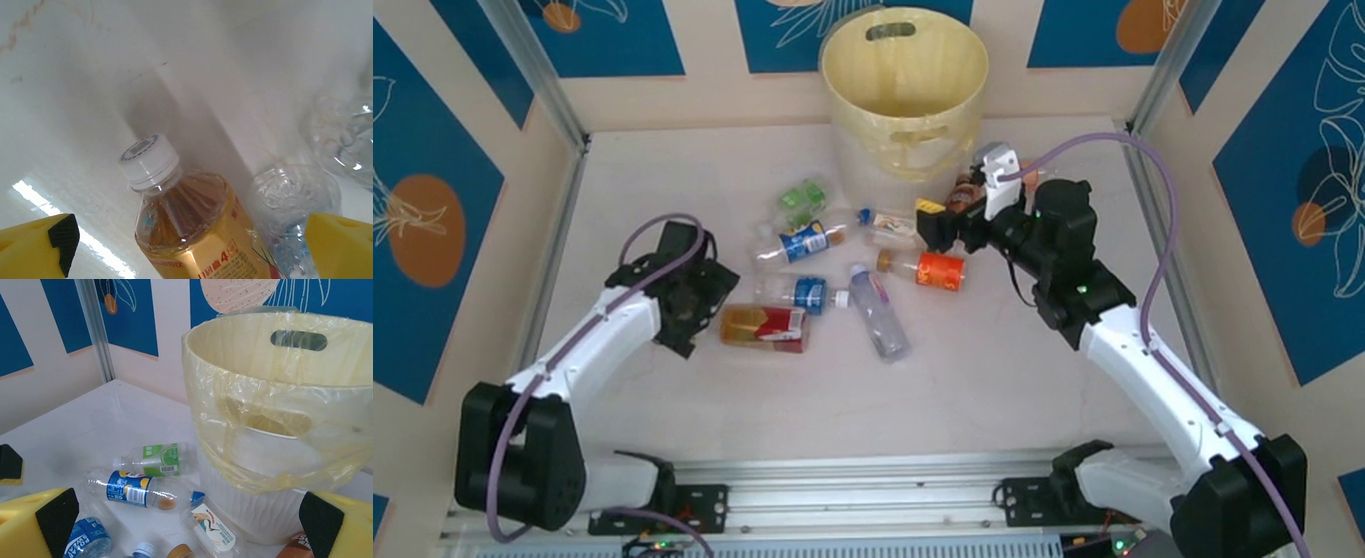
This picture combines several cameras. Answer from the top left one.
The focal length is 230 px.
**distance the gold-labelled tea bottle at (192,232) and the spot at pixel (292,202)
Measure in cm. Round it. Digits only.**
14

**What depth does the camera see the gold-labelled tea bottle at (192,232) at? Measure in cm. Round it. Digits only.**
11

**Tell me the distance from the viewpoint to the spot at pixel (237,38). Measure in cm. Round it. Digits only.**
16

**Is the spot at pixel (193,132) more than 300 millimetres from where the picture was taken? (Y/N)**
N

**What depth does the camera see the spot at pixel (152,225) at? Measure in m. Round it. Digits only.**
0.13

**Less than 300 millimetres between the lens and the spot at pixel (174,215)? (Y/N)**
Y

